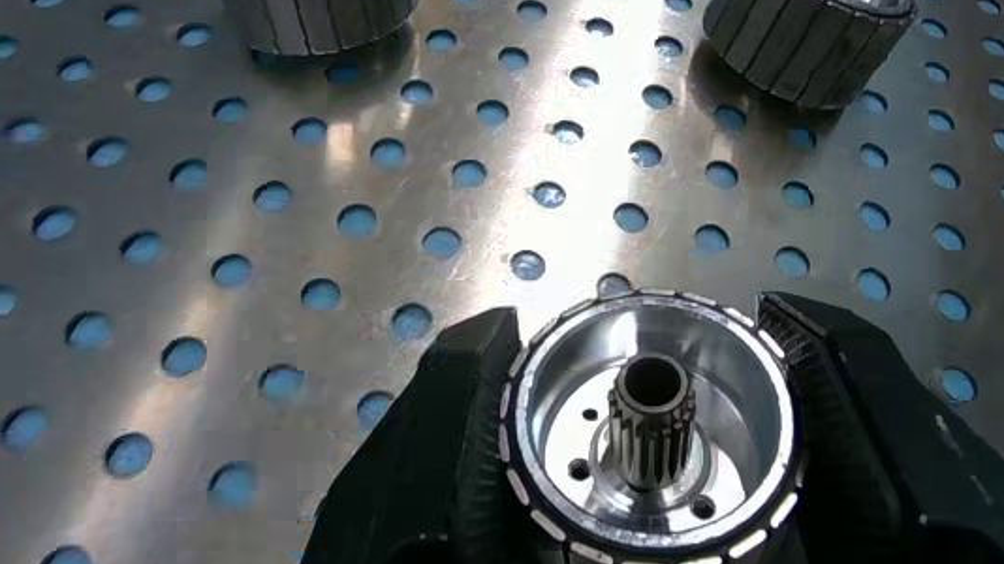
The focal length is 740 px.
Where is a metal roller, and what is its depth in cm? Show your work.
Position in the image: (647, 446)
Edge pixels: (518, 495), (797, 427)
Span in pixels = sqrt((797 - 518)**2 + (495 - 427)**2) = 287 px
Real span ~ 3.3 cm
Distance = focal length * real span / span in pixels = 740 * 3.3 / 287 = 8.5 cm
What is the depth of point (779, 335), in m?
0.10
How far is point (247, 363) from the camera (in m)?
0.11
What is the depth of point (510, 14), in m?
0.17
